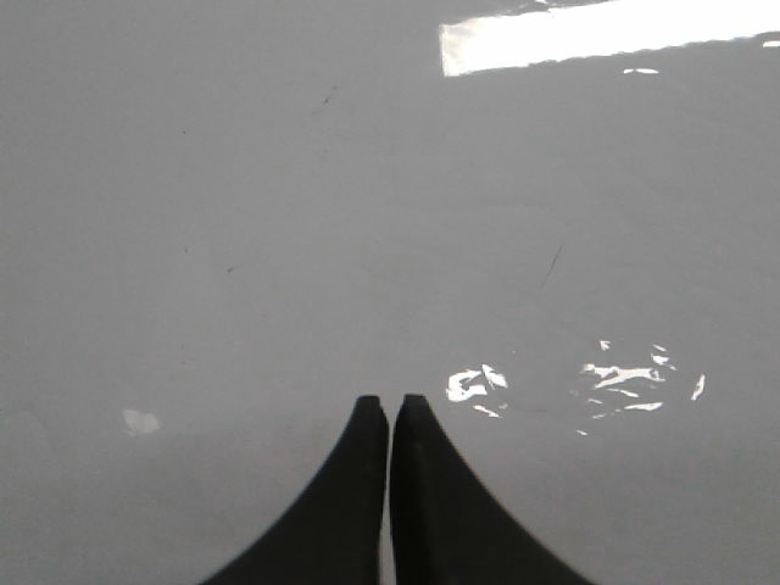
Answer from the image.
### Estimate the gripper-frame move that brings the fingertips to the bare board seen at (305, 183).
29 millimetres to the left, then 25 millimetres up, then 114 millimetres forward.

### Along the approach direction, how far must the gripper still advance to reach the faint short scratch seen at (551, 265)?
93 millimetres.

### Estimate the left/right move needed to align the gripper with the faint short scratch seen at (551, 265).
56 millimetres to the right.

